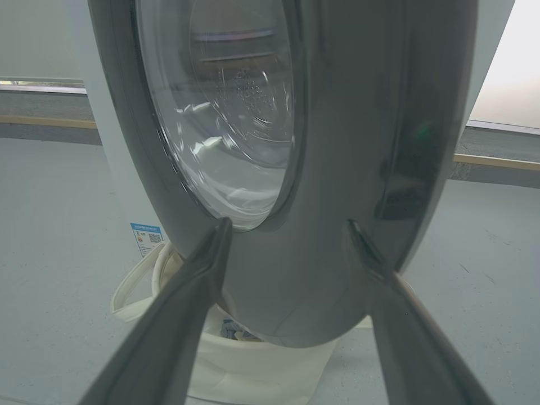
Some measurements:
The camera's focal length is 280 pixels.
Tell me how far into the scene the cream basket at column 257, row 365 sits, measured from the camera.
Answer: about 365 millimeters
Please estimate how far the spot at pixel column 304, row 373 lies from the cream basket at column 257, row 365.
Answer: about 81 millimeters
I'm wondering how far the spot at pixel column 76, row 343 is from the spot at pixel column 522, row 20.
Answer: about 1769 millimeters
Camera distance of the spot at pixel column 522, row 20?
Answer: about 980 millimeters
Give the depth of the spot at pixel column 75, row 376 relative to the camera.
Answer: about 493 millimeters
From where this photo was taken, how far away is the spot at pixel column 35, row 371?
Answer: about 498 millimeters
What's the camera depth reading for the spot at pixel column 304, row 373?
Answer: about 400 millimeters
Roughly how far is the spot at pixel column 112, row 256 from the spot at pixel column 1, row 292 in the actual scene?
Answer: about 226 millimeters
